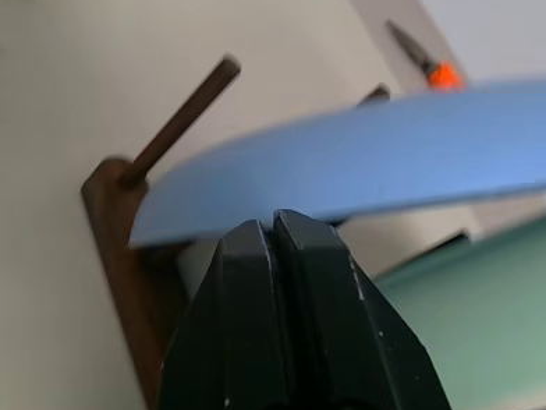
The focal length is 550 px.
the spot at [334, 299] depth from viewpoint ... 68 mm
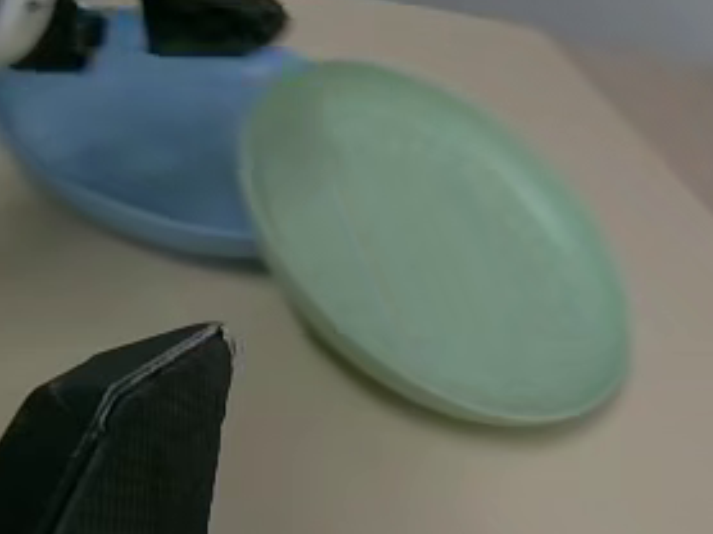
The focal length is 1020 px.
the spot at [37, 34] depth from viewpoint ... 312 mm
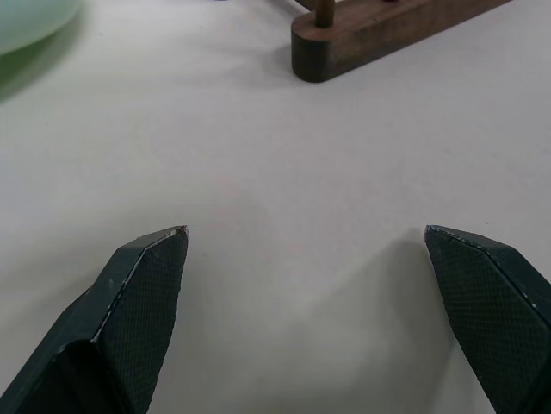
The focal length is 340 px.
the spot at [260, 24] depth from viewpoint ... 172 mm
